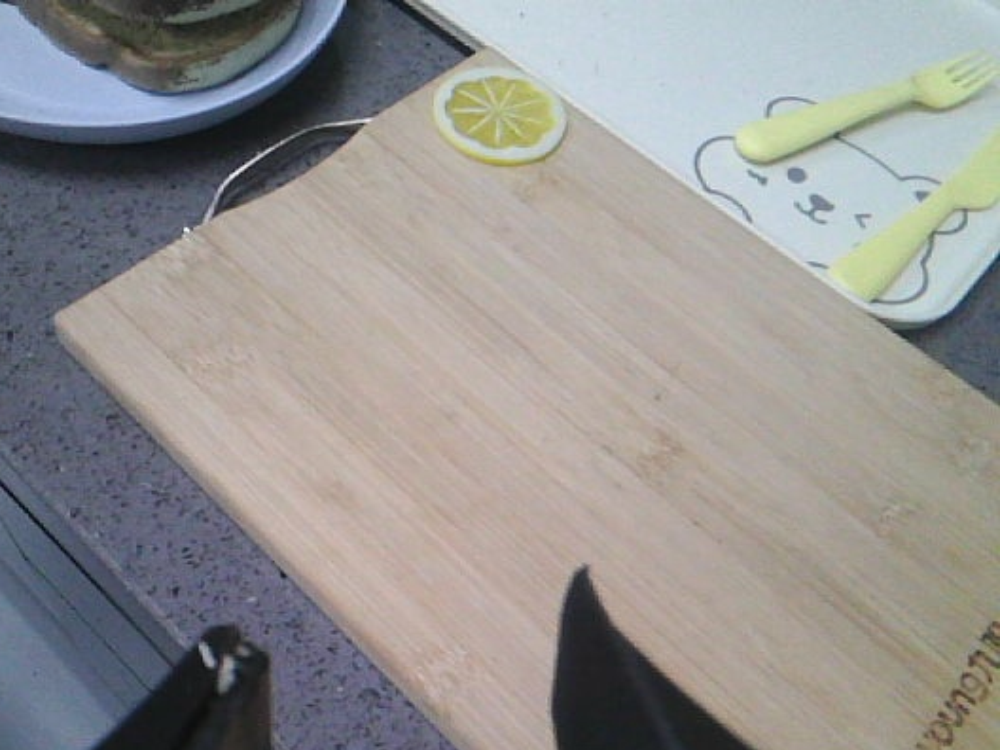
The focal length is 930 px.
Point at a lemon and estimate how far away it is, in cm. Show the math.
Position in the image: (497, 114)
Edges: (434, 115), (565, 115)
Apparent span = 565 − 434 = 131 px
Real span ≈ 5.8 cm
Depth = focal length × real span ÷ apparent span = 930 × 5.8 ÷ 131 = 41.2 cm
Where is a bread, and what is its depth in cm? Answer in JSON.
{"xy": [152, 55], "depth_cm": 40.6}
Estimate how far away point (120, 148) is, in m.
0.41
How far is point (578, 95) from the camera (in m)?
0.45
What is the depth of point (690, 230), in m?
0.39
